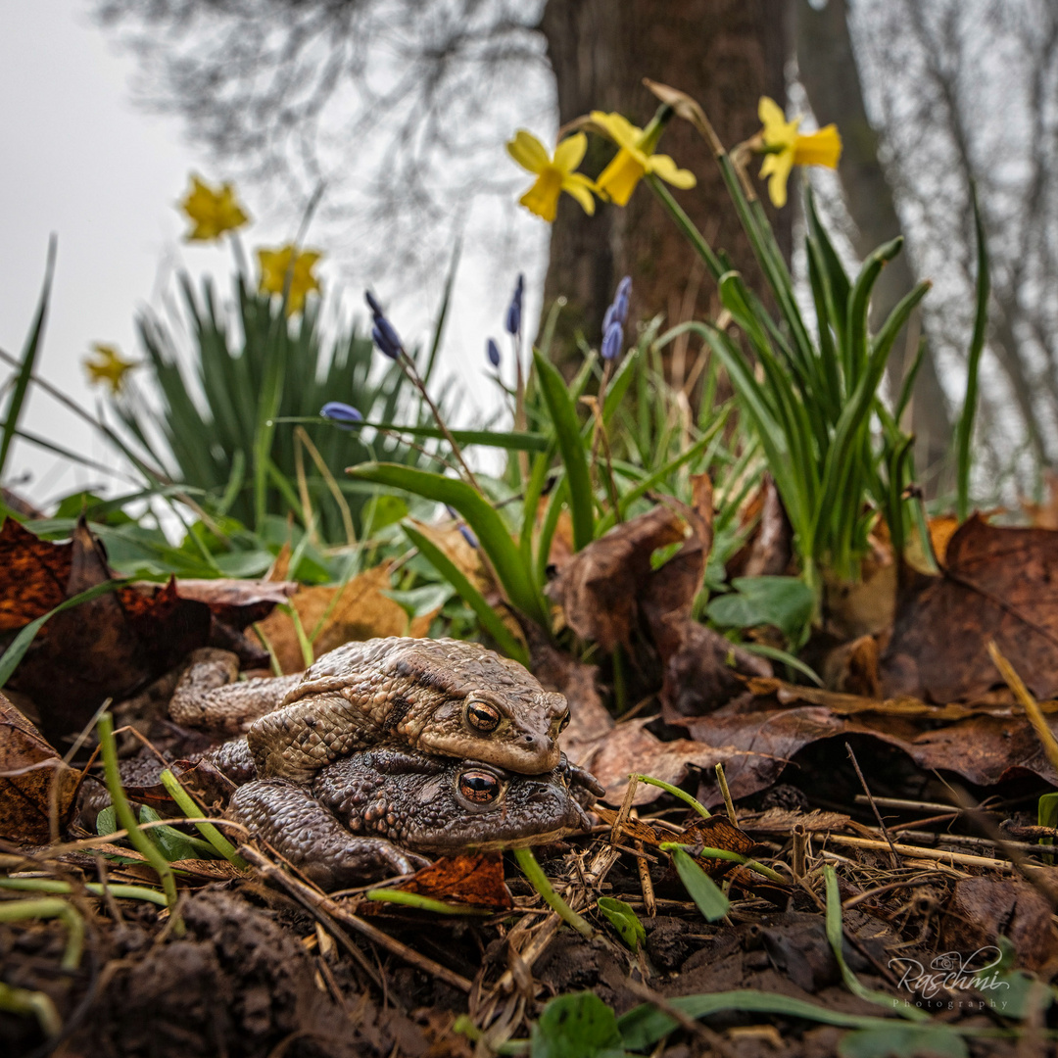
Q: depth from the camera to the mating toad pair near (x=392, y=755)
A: approximately 18.6 cm
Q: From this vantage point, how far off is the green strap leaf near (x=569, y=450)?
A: approximately 25.3 cm
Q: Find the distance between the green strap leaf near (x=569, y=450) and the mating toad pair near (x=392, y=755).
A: approximately 10.1 cm
